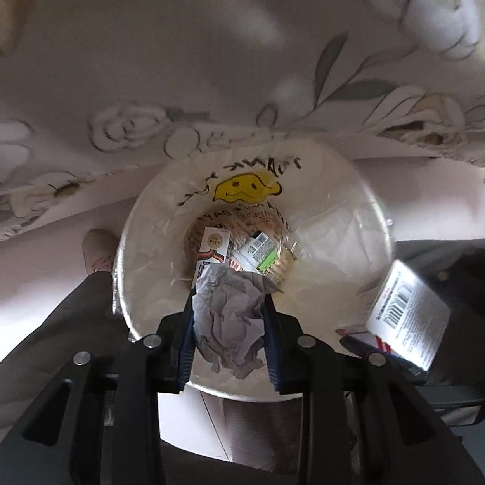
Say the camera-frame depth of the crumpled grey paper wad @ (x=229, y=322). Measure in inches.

3.5

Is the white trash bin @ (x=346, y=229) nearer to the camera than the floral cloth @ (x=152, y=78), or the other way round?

floral cloth

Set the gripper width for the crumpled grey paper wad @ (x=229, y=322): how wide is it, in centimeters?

2.9

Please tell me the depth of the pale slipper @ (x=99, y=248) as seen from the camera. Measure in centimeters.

40.0

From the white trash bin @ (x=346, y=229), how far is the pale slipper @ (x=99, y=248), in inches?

16.1

